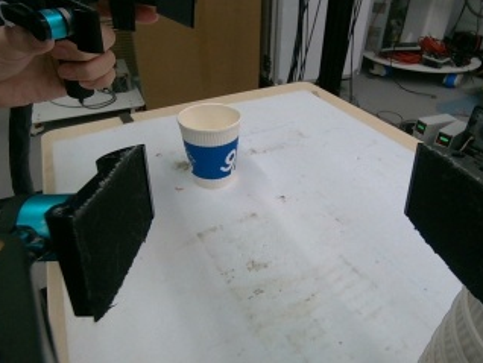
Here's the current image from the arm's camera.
[INFO] the single cup located at 210,145 end-to-end length: 0.106m
[INFO] the single cup located at 210,145 width (real): 0.068m
